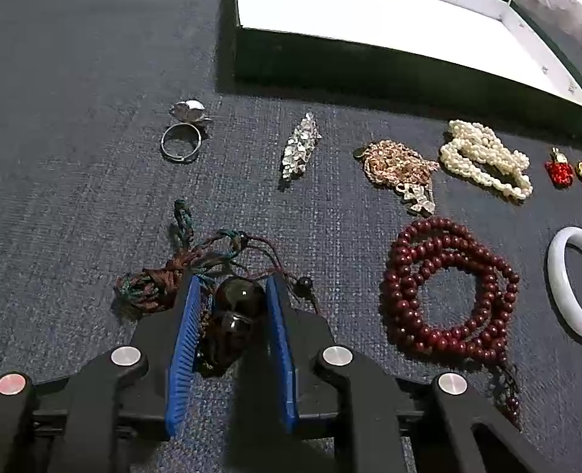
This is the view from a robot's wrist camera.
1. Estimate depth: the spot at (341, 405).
About 7.2 centimeters.
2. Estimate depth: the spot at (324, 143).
About 18.2 centimeters.
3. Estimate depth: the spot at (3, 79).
About 16.2 centimeters.
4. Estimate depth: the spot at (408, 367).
About 13.4 centimeters.
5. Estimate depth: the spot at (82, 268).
About 12.6 centimeters.
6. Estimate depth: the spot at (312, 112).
About 19.2 centimeters.
